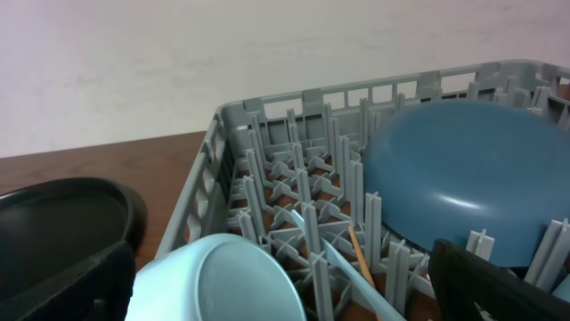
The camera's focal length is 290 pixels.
In this image, the textured round black tray located at (68, 217) sits on the gripper's left.
Along the gripper's pointing direction, the textured round black tray located at (68, 217) lies ahead of the fingertips by 26 cm.
